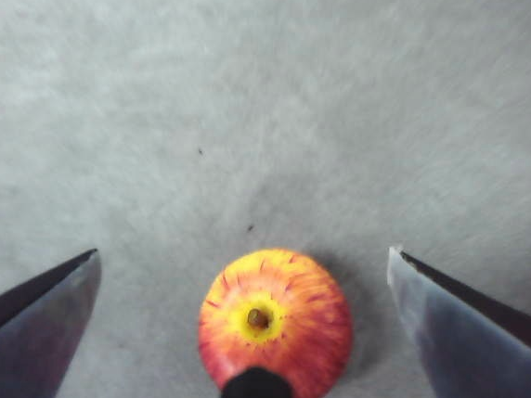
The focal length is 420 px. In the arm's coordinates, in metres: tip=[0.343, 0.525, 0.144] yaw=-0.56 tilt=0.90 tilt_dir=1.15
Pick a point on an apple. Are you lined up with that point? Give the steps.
Apple: pixel (275, 314)
Going straight down, the gripper lands at: (270, 300)
Gap right in the picture ≈ 0.002 m
Gap up in the picture ≈ -0.006 m
Picture right, in the arm's axes = (cos(yaw), sin(yaw)) = (cos(-0.56), sin(-0.56)) = (0.847, -0.531)
Picture up, in the arm's axes = (-sin(yaw), cos(yaw)) = (0.531, 0.847)
Move = gap right × picture right + gap up × picture up = 0.002 × (0.847, -0.531) + (-0.006) × (0.531, 0.847) = (-0.001, -0.006) m
Target = tip + move = (0.343, 0.525) + (-0.001, -0.006) = (0.342, 0.519) m
Length of the move = √((-0.001)² + (-0.006)²) = 0.006 m
Lined up (within 0.02 m)? 0.006 < 0.02, so yes
